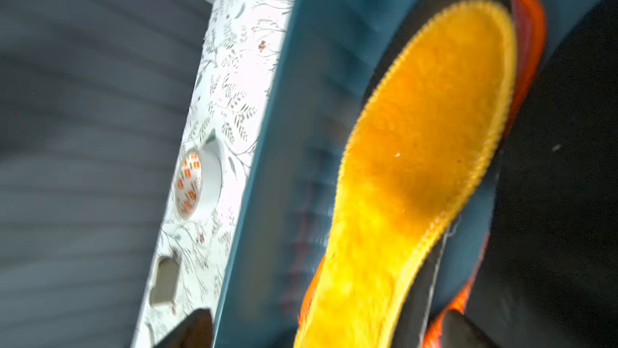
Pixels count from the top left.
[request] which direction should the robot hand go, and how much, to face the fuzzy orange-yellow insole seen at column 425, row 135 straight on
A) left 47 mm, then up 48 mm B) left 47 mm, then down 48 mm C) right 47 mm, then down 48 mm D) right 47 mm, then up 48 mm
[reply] D
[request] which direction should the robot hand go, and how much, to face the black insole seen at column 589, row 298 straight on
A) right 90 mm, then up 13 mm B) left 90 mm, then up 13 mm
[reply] A
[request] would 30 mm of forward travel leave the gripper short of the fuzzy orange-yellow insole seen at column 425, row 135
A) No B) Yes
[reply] B
